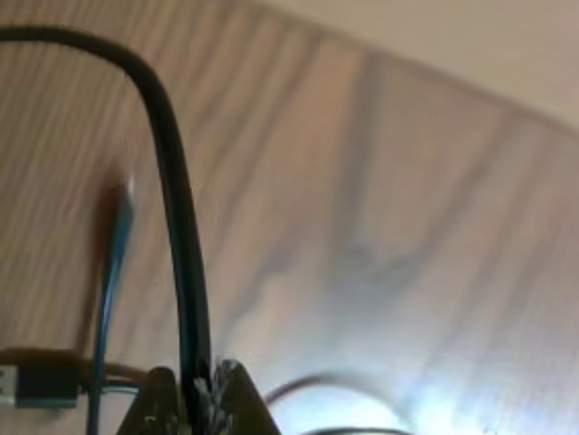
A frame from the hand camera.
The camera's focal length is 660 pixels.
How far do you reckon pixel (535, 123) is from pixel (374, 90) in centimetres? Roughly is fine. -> 7 cm
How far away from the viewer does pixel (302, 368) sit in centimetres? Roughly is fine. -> 25 cm
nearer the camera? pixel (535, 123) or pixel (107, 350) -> Pixel (107, 350)
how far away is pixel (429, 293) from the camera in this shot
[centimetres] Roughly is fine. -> 26 cm
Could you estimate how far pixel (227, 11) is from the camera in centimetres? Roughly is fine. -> 24 cm
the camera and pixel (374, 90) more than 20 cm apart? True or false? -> True
